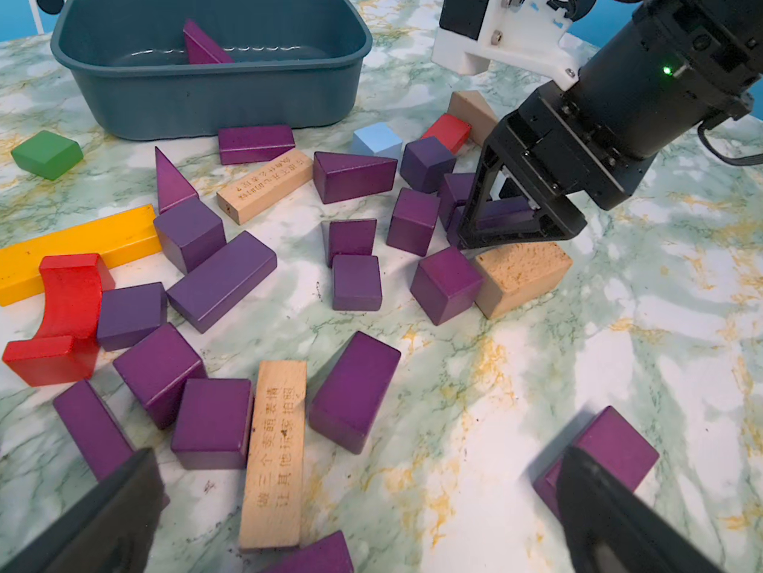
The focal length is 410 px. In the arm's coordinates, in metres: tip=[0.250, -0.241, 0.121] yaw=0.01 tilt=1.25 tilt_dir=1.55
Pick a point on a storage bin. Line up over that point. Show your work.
Storage bin: at (221, 100)
Going straight down, the gripper lands at: (329, 543)
Gap right in the picture: about -0.095 m
Gap up in the picture: about 0.267 m
Picture right, in the arm's axes = (cos(yaw), sin(yaw)) = (cos(0.01), sin(0.01)) = (1.000, 0.010)
Picture up, in the arm's axes = (-sin(yaw), cos(yaw)) = (-0.010, 1.000)
Move = gap right * picture right + gap up * picture up = -0.095 * (1.000, 0.010) + 0.267 * (-0.010, 1.000) = (-0.098, 0.266) m
Target = tip + move = (0.250, -0.241) + (-0.098, 0.266) = (0.152, 0.025) m
Distance to move = sqrt((-0.098)^2 + 0.266^2) = 0.283 m
Lined up before the move (within 0.02 m)? 0.283 >= 0.02, so no
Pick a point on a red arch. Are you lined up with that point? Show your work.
Red arch: at (69, 307)
Going straight down, the gripper lands at: (329, 543)
Gap right in the picture: about -0.144 m
Gap up in the picture: about 0.099 m
Picture right, in the arm's axes = (cos(yaw), sin(yaw)) = (cos(0.01), sin(0.01)) = (1.000, 0.010)
Picture up, in the arm's axes = (-sin(yaw), cos(yaw)) = (-0.010, 1.000)
Move = gap right * picture right + gap up * picture up = -0.144 * (1.000, 0.010) + 0.099 * (-0.010, 1.000) = (-0.145, 0.098) m
Target = tip + move = (0.250, -0.241) + (-0.145, 0.098) = (0.105, -0.143) m
Distance to move = sqrt((-0.145)^2 + 0.098^2) = 0.175 m
Lined up (within 0.02 m)? 0.175 >= 0.02, so no
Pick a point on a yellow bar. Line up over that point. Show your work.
Yellow bar: at (72, 249)
Going straight down, the gripper lands at: (329, 543)
Gap right in the picture: about -0.158 m
Gap up in the picture: about 0.136 m
Picture right, in the arm's axes = (cos(yaw), sin(yaw)) = (cos(0.01), sin(0.01)) = (1.000, 0.010)
Picture up, in the arm's axes = (-sin(yaw), cos(yaw)) = (-0.010, 1.000)
Move = gap right * picture right + gap up * picture up = -0.158 * (1.000, 0.010) + 0.136 * (-0.010, 1.000) = (-0.159, 0.134) m
Target = tip + move = (0.250, -0.241) + (-0.159, 0.134) = (0.091, -0.107) m
Distance to move = sqrt((-0.159)^2 + 0.134^2) = 0.208 m
Lined up before the move (within 0.02 m)? 0.208 >= 0.02, so no
